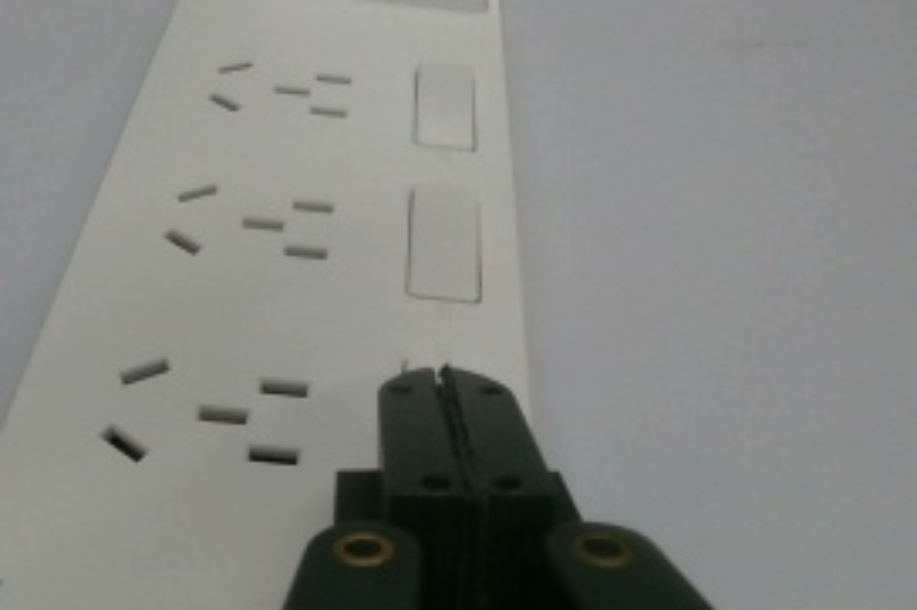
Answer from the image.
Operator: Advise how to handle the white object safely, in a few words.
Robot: Grip its outer edges, avoiding the slots.
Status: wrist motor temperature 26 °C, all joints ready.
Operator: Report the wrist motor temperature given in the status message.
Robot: 26 °C
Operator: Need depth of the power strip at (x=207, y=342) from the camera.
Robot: 12.7 cm
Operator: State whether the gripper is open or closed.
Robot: The gripper is closed, or very nearly so.
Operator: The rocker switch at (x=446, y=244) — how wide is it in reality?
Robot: 1.4 cm
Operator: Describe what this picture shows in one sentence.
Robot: A dark gripper is positioned over a white power strip with rows of socket slots and switches, lying on a plain pale surface.
